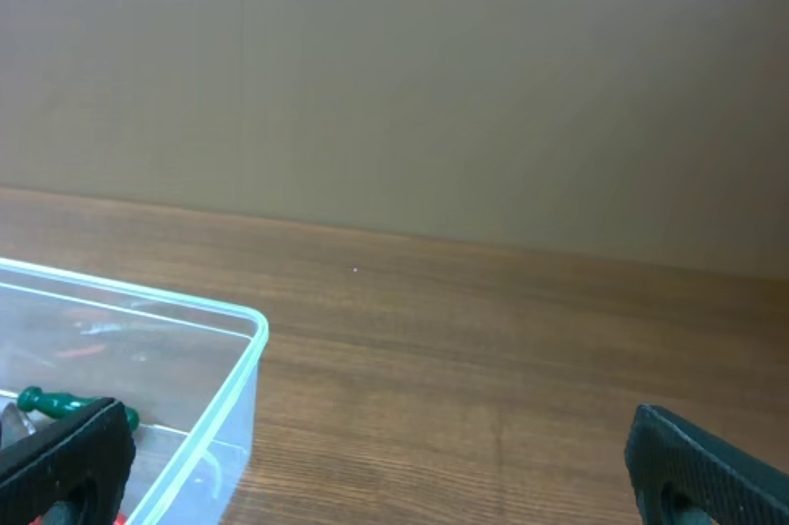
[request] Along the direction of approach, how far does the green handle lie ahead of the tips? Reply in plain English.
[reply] Ignoring sideways offset, the green handle is ahead of the fingertips along the gripper's pointing direction by 169 millimetres.
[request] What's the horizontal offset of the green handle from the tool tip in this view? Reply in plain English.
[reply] For the fingers to line up with the green handle, the hand should shift 200 millimetres left.
